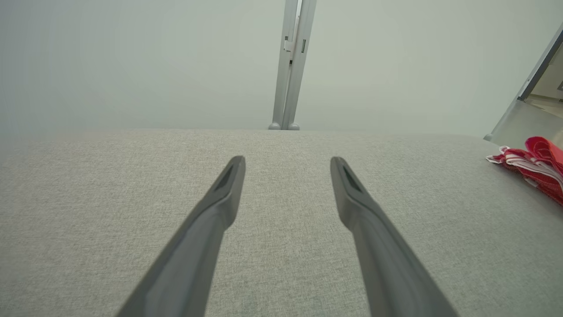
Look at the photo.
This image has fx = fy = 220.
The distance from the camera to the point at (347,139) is 411mm.
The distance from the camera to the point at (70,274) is 156mm.
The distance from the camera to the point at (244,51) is 589mm.
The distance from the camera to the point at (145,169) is 264mm.
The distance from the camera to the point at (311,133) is 421mm.
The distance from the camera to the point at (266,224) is 217mm.
